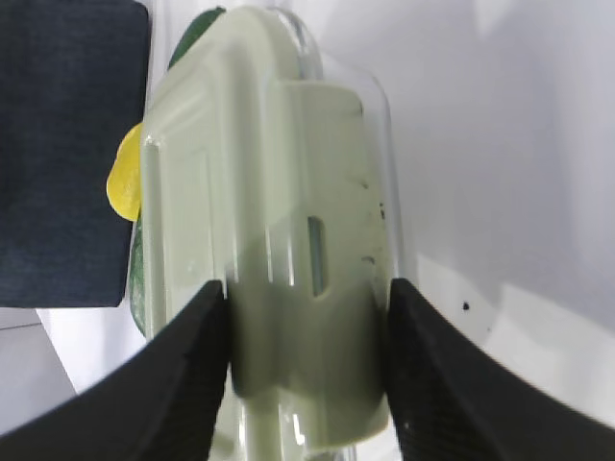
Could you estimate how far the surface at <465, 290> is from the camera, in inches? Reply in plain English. Close to 5.8 in.
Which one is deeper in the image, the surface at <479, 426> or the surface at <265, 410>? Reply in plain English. The surface at <265, 410> sits farther back.
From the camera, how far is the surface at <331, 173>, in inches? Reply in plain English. I'd estimate 4.0 in.
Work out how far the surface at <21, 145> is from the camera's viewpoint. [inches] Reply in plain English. The surface at <21, 145> sits about 12.4 in away.
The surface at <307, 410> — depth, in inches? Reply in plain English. About 3.8 in from the camera.
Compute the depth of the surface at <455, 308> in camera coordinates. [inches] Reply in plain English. Looks like 5.9 in.
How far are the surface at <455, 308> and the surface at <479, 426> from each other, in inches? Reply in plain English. approx 3.6 in
